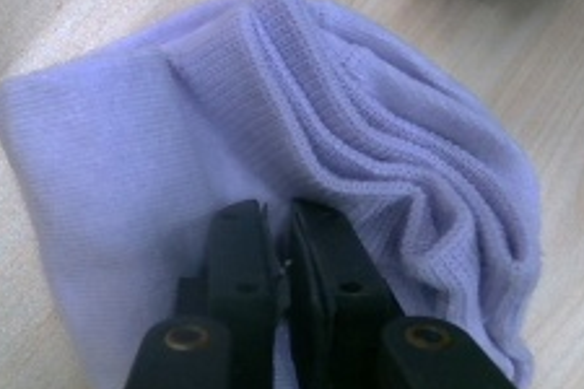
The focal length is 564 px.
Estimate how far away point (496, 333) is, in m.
0.09
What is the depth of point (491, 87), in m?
0.13
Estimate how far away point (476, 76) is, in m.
0.13
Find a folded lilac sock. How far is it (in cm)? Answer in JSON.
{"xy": [320, 123], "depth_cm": 8.8}
